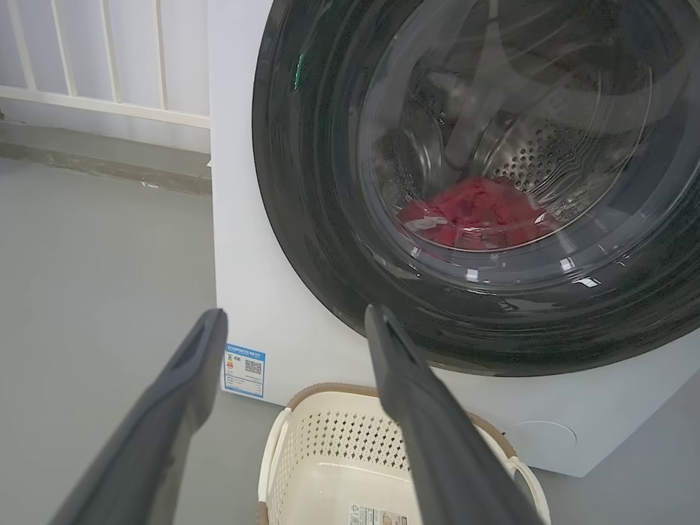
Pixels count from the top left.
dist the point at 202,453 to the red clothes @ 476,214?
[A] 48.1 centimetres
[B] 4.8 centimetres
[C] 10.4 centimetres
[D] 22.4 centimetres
A
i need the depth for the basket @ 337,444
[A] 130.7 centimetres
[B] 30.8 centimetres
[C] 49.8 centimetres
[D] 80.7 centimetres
C
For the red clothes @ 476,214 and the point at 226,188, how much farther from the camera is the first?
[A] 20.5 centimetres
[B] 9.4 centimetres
B
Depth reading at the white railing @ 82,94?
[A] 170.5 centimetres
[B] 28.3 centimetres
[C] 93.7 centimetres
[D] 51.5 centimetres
C
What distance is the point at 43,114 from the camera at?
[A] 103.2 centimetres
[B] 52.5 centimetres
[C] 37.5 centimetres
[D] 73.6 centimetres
A
